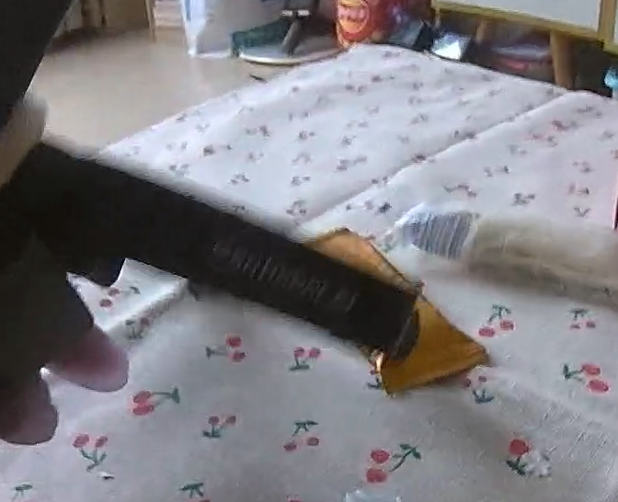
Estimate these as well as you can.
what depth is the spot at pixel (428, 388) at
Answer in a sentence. The spot at pixel (428, 388) sits 22.4 centimeters from the camera.
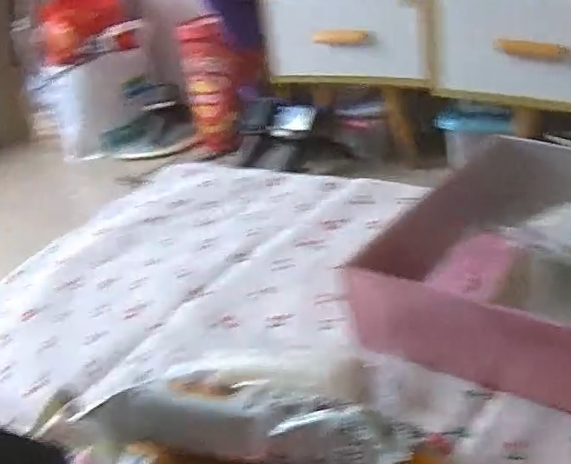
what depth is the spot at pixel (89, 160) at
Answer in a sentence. The spot at pixel (89, 160) sits 195.4 centimeters from the camera.
